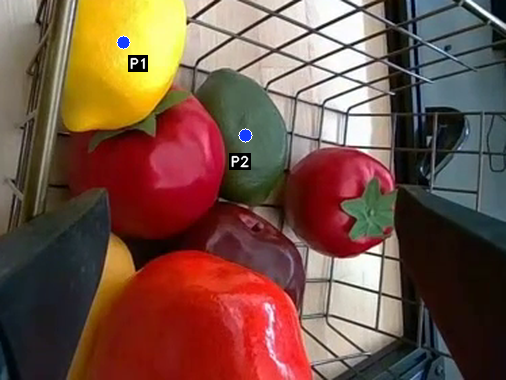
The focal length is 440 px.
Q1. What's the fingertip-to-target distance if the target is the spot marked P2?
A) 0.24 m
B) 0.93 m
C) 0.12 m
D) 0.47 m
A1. C

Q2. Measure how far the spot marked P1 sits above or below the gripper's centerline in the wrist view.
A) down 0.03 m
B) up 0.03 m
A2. B

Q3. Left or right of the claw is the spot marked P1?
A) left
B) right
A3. A

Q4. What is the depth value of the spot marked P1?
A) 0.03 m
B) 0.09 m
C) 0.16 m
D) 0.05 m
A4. C

